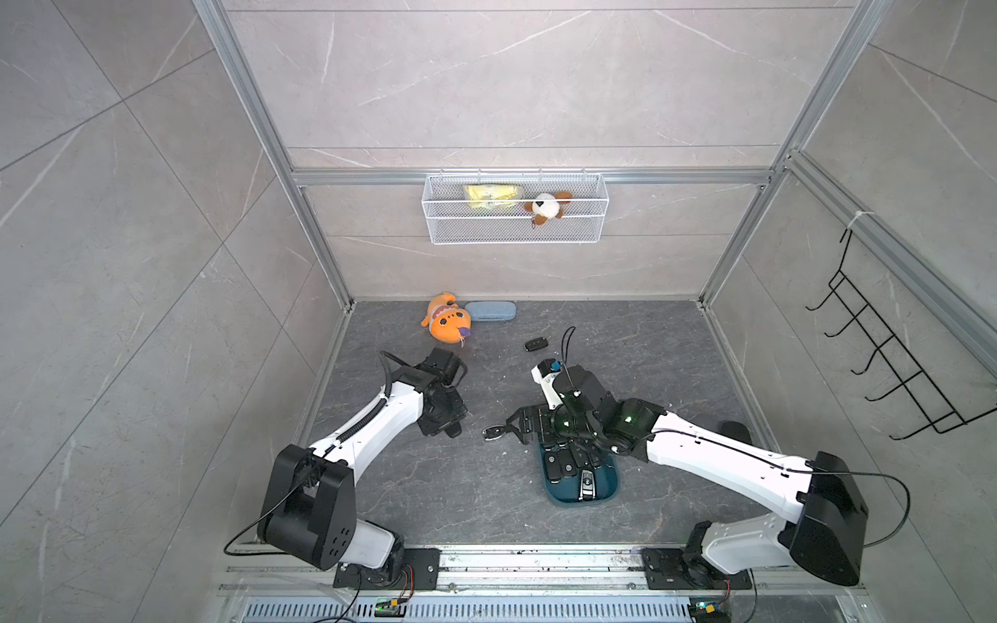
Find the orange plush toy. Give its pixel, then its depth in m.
(448, 323), 1.067 m
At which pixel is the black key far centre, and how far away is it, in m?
(539, 343), 1.100 m
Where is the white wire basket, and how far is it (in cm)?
(455, 214), 89.9 cm
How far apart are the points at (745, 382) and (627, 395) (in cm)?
37.9
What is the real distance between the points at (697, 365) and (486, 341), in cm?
60.9
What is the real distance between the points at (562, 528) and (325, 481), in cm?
55.2
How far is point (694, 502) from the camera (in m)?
0.838
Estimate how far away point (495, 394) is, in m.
1.011
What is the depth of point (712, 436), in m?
0.502
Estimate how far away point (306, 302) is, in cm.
103.7
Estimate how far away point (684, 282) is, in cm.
122.4
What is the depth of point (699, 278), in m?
1.215
